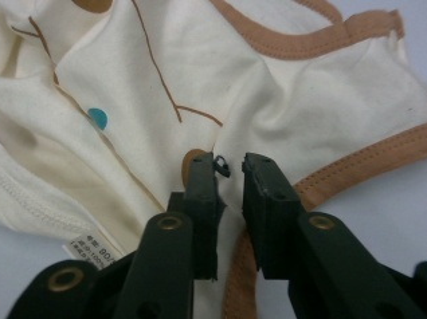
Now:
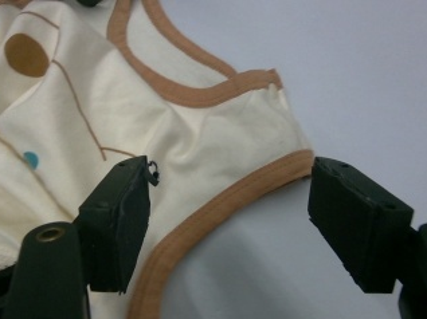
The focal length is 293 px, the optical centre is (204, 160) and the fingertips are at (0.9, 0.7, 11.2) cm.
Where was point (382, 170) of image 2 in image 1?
out of view
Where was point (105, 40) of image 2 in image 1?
out of view
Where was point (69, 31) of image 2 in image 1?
out of view
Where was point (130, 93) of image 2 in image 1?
[212, 37]
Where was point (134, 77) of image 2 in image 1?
[217, 16]
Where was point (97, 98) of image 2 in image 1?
[170, 43]
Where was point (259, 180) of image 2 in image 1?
[377, 157]
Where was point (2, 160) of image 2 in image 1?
[64, 114]
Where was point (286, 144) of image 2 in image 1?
[415, 113]
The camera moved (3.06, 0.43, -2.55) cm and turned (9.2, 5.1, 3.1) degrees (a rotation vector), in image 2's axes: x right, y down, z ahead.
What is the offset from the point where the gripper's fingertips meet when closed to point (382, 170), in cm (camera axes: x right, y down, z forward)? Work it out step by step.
In image 1: out of view, so can't triangulate
Estimated depth ≈ 15.9 cm
Right of the camera = (x - centre x) · depth / focal length = (382 - 204) · 15.9 / 293 = 9.7 cm
Down from the camera = (y - centre y) · depth / focal length = (170 - 160) · 15.9 / 293 = 0.5 cm
Offset = (right, down, depth) - fingertips = (9.7, 0.5, 15.9) - (0.9, 0.7, 11.2) = (8.8, -0.2, 4.7) cm
Would closing now pinch that exact spot? no
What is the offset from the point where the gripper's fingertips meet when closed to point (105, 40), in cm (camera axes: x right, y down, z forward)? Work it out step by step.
In image 1: out of view, so can't triangulate
Estimated depth ≈ 17.0 cm
Right of the camera = (x - centre x) · depth / focal length = (105 - 204) · 17.0 / 293 = -5.7 cm
Down from the camera = (y - centre y) · depth / focal length = (40 - 160) · 17.0 / 293 = -7.0 cm
Offset = (right, down, depth) - fingertips = (-5.7, -7.0, 17.0) - (0.9, 0.7, 11.2) = (-6.6, -7.7, 5.8) cm
Would closing now pinch that exact spot? no
